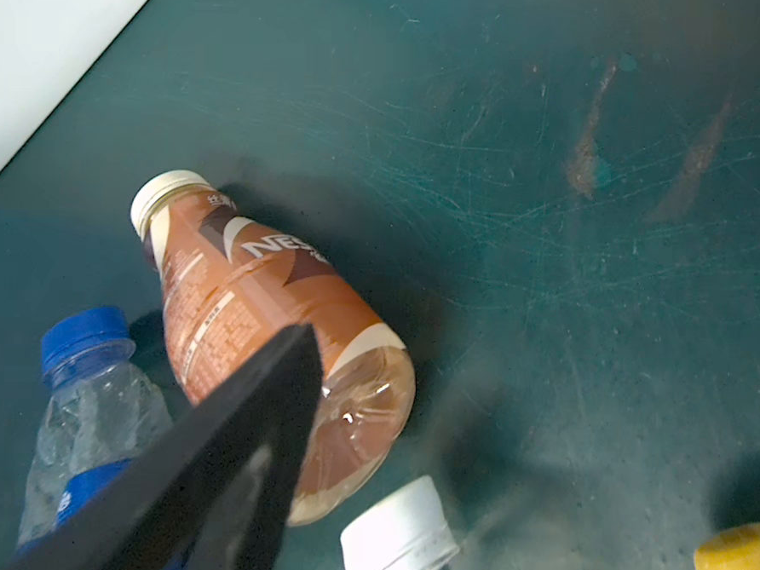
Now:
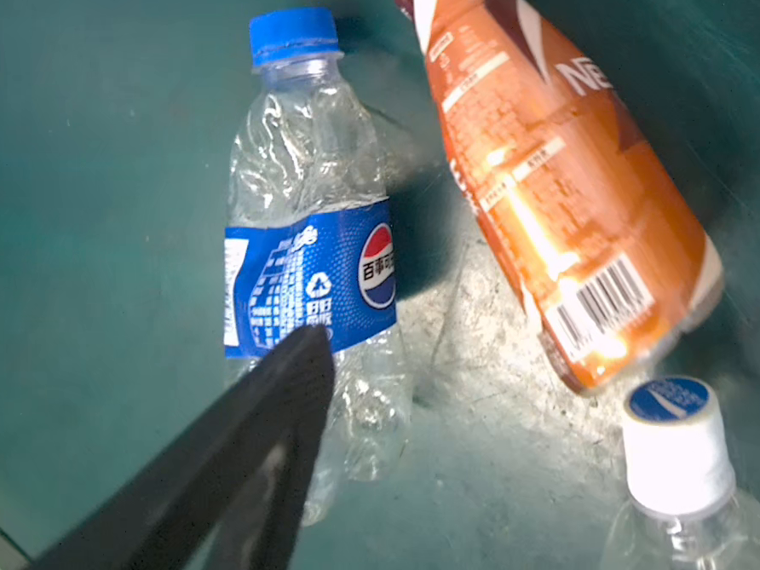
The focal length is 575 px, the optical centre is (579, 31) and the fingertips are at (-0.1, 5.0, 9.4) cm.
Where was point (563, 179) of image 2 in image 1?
[230, 321]
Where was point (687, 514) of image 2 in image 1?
out of view
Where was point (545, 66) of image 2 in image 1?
[231, 248]
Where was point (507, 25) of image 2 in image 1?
[210, 235]
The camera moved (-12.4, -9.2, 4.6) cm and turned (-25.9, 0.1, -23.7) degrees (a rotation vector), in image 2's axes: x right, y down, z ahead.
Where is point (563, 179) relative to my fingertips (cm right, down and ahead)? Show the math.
Same point in image 1: (230, 321)
Lens distortion: small
With the camera's turn undone = (230, 321) rotated by (25.9, -0.1, 23.7) degrees = (219, -103)
Parallax in x = 219 - 563 = -344 px
Pixels from centre = 219 - 579 = -360 px
Depth = (focal length * move right - pixels from centre * move ahead) / parallax = (575 * (-12.4) - (-360) * 4.6) / (-344) = (-7130 - (-1656)) / (-344) = -5474 / (-344) = 15.9 cm
Right of the camera ≈ -0.4 cm
Down from the camera ≈ 3.8 cm
Offset = (right, down, depth) - fingertips = (-0.4, 3.8, 15.9) - (-0.1, 5.0, 9.4) = (-0.3, -1.2, 6.5) cm
Between the fingers? no
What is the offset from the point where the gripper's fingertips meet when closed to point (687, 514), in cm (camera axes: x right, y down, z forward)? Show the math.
Same point in image 1: out of view, so can't triangulate
Depth by eye ≈ 16.3 cm
Right of the camera ≈ 3.1 cm
Down from the camera ≈ 12.9 cm
Offset = (right, down, depth) - fingertips = (3.1, 12.9, 16.3) - (-0.1, 5.0, 9.4) = (3.2, 7.9, 6.9) cm
Between the fingers? no
